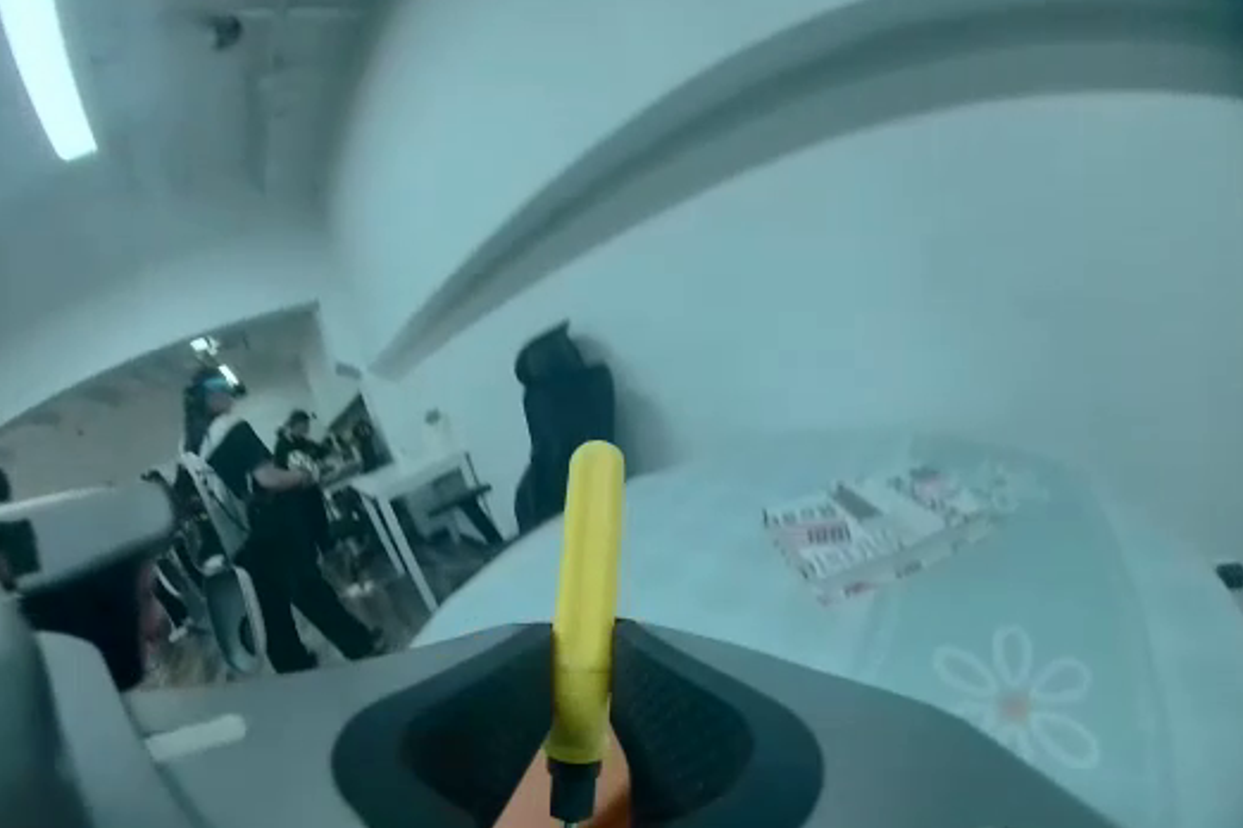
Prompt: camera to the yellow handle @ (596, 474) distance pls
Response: 115 mm

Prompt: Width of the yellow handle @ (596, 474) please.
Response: 18 mm

